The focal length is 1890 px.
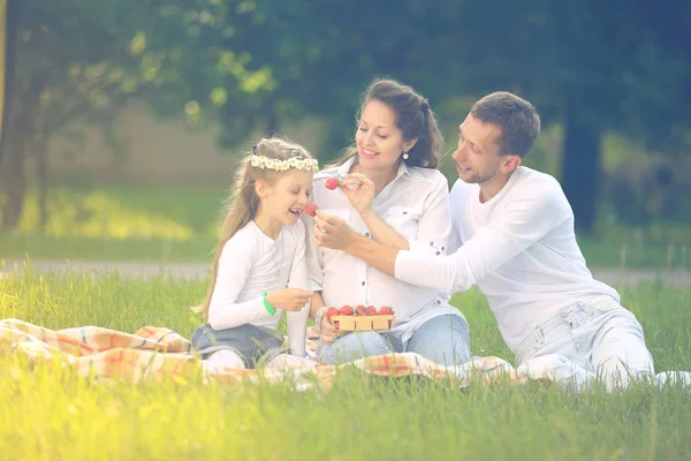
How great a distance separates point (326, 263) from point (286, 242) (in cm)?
32

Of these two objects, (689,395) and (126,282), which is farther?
(126,282)

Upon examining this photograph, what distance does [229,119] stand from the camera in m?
27.2

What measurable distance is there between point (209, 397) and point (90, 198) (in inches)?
960

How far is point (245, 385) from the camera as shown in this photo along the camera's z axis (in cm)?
752

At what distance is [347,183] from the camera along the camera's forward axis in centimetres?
944

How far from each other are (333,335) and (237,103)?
17.4 metres

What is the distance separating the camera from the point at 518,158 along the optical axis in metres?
9.72

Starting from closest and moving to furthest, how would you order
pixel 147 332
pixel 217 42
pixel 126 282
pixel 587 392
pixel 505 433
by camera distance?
pixel 505 433 → pixel 587 392 → pixel 147 332 → pixel 126 282 → pixel 217 42

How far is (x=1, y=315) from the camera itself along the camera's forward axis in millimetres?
11083

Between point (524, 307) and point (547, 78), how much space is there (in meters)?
15.7

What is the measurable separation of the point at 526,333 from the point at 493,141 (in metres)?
1.04

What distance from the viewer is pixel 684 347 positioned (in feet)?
37.6

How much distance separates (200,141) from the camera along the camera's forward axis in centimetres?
6063

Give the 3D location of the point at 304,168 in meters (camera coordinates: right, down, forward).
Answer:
(-0.20, -0.31, 9.40)

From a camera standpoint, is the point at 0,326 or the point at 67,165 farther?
the point at 67,165

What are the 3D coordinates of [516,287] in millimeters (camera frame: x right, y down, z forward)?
(897, 299, 9908)

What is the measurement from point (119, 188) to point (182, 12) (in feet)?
103

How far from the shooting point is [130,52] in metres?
27.2

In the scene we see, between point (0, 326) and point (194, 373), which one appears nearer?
point (194, 373)

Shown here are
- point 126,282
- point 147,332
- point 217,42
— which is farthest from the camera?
point 217,42

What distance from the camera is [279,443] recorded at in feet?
21.1

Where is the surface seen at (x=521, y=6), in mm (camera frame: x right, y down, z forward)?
(2369, -3022, 25474)
